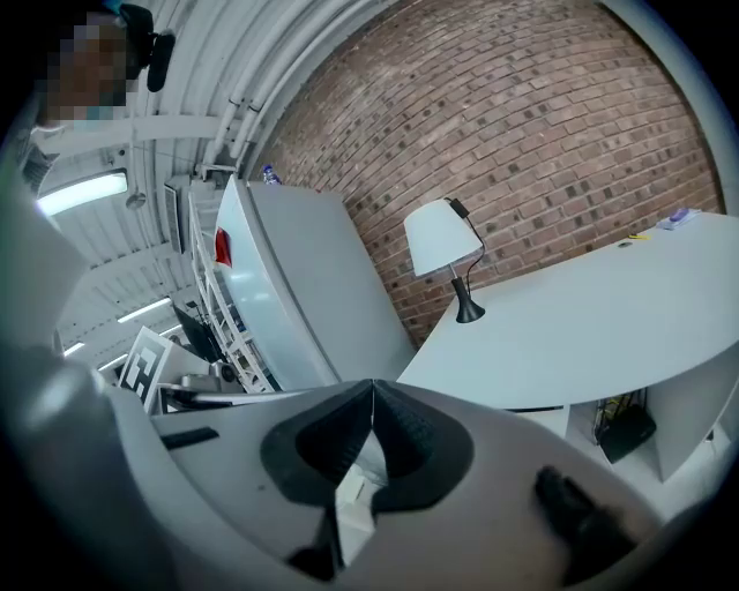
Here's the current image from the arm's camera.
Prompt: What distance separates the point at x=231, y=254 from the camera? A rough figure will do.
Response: Its depth is about 58 centimeters.

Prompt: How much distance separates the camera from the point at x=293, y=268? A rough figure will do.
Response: I'd say 55 centimeters.

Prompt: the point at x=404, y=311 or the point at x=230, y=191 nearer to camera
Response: Should be the point at x=230, y=191.

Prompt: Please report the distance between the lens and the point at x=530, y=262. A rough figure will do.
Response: Its depth is about 58 centimeters.

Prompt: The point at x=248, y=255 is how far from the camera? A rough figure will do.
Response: Approximately 50 centimeters.

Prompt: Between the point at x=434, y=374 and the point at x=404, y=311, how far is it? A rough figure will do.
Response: approx 64 centimeters

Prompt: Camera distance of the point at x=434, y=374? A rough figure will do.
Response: Around 37 centimeters.

